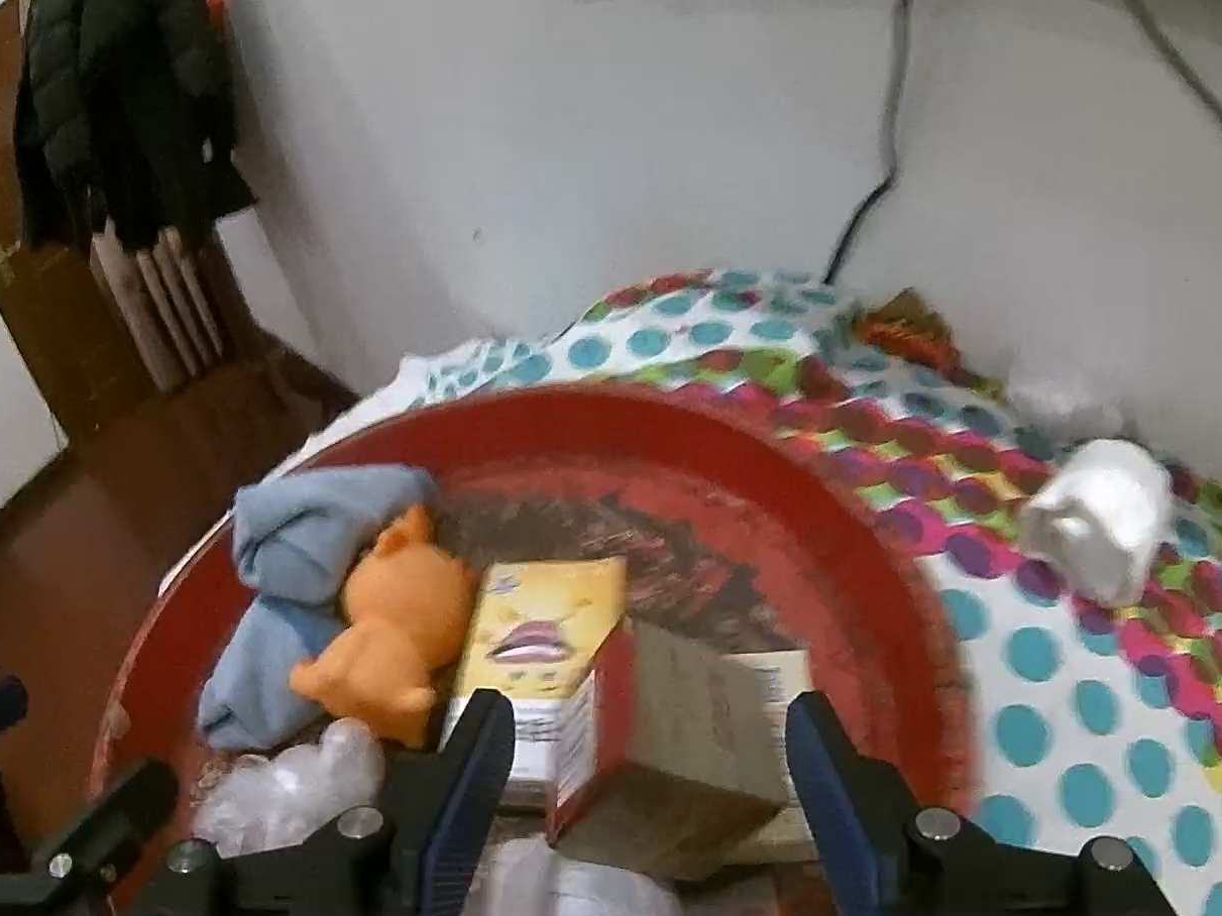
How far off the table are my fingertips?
around 7.9 cm
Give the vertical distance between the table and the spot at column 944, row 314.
around 2.6 cm
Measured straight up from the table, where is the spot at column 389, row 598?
around 4.7 cm
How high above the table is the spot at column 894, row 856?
around 11.4 cm
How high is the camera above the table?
around 19.7 cm
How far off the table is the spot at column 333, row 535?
around 6.3 cm
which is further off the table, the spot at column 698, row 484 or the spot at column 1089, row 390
the spot at column 1089, row 390
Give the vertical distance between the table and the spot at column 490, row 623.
around 3.2 cm
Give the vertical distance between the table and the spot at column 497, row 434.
around 1.8 cm
